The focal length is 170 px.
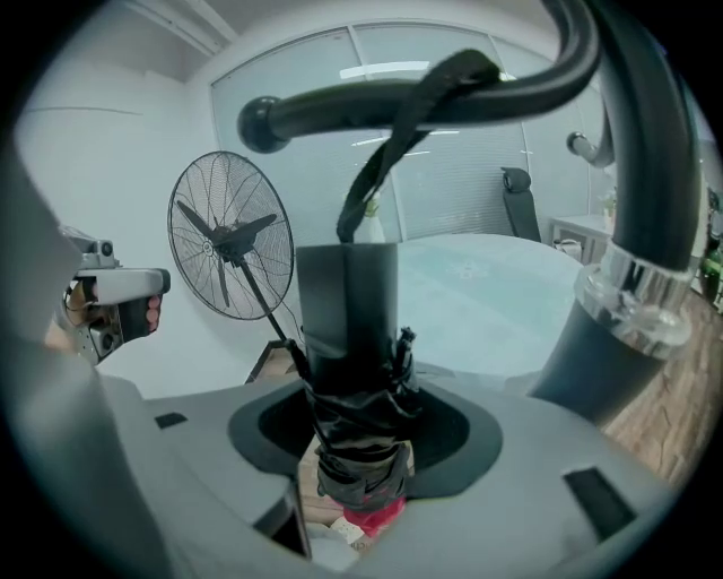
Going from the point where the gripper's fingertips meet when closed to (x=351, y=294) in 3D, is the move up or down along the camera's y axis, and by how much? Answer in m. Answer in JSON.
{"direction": "up", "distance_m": 0.050}

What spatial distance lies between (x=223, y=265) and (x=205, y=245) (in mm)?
123

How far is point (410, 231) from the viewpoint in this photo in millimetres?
1104

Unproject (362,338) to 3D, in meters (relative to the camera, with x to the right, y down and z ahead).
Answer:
(0.000, 0.020, 0.066)

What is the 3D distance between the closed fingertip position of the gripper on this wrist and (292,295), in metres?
1.367

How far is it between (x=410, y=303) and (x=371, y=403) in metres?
0.423

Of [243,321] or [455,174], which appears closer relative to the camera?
[455,174]

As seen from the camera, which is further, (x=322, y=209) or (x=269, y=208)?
(x=322, y=209)

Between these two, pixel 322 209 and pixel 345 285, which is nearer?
pixel 345 285

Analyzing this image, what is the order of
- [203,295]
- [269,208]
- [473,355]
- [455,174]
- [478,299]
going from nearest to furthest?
[473,355] → [478,299] → [269,208] → [203,295] → [455,174]

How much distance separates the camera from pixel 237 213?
0.577 metres

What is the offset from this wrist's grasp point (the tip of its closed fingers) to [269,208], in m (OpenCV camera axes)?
(-0.332, -0.339, 0.438)

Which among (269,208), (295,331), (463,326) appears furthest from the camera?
(295,331)

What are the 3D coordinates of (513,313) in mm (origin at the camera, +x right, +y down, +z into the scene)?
(355, 63, 321)

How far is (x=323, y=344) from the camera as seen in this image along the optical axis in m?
0.069

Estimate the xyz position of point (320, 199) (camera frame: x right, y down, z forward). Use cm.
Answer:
(-27.2, -56.4, 101.1)

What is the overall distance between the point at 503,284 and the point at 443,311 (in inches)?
9.16

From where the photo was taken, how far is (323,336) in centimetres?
6.9

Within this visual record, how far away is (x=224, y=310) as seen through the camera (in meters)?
0.776

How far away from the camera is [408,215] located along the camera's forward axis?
105.7 cm

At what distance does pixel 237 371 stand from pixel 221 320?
420 millimetres

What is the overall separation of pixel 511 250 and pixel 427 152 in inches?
30.54

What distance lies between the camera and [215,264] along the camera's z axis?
0.667 m

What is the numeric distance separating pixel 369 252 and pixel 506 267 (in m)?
0.680

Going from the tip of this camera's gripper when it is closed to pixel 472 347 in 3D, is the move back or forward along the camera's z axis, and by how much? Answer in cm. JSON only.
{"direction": "forward", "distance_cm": 18.0}

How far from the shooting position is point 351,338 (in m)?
0.065

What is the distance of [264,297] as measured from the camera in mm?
790
